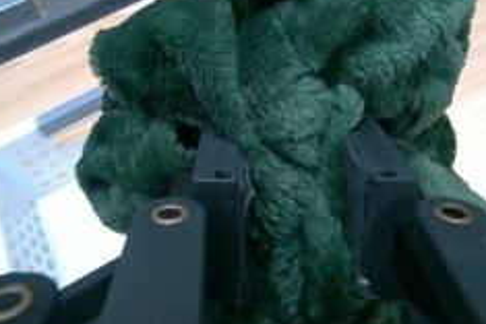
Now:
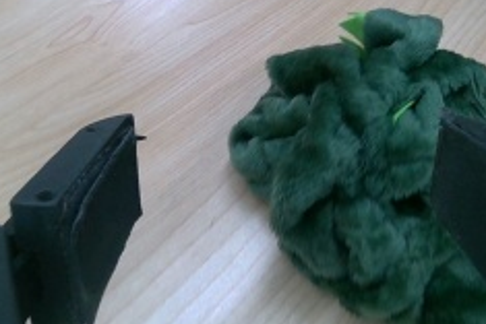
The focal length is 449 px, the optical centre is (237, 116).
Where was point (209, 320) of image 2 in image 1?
hidden
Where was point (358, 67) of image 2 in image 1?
moved
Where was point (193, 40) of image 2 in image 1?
hidden
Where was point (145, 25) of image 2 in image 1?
hidden
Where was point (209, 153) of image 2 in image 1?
hidden
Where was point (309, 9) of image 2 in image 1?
out of view
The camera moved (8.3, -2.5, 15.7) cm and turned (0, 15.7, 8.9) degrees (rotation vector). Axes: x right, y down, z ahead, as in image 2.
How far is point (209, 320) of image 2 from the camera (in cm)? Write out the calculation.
Same point in image 1: hidden, so can't triangulate
Depth ≈ 19.5 cm
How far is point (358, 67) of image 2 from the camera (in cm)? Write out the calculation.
Same point in image 1: it moved, so can't triangulate
Depth ≈ 17.2 cm
